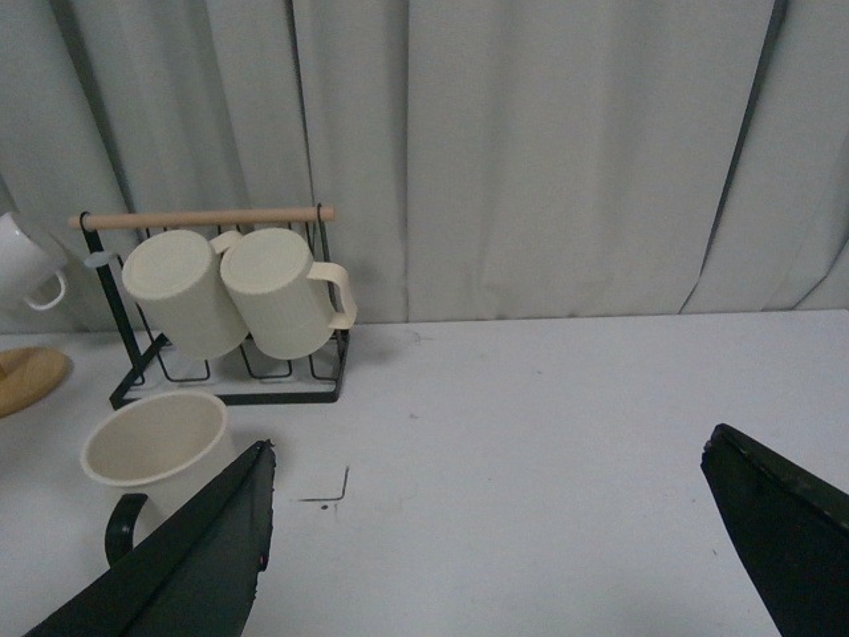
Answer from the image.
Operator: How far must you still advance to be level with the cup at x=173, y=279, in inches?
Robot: about 12.3 inches
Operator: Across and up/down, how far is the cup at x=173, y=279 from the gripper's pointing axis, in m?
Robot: left by 0.214 metres / down by 0.112 metres
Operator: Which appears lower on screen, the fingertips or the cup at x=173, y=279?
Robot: the fingertips
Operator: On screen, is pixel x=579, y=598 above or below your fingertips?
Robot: below
